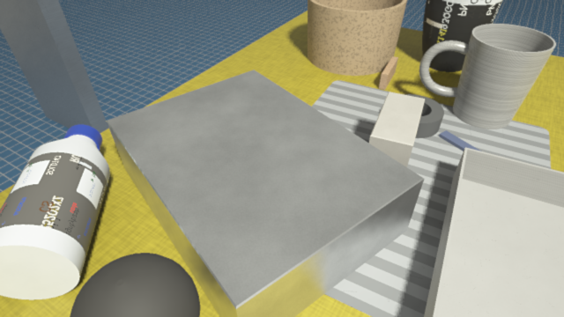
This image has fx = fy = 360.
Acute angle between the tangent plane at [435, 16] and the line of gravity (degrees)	5
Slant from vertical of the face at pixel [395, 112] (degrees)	90
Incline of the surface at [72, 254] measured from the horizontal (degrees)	77
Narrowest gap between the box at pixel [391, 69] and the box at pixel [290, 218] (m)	0.155
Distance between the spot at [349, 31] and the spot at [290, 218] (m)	0.305
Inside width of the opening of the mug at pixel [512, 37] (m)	0.069
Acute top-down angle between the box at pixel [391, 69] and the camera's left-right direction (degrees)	63
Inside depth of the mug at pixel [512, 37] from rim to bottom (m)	0.086
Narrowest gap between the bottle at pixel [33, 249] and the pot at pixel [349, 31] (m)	0.290
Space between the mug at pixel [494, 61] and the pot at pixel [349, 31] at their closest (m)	0.077
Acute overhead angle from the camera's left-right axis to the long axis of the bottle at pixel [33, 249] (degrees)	81
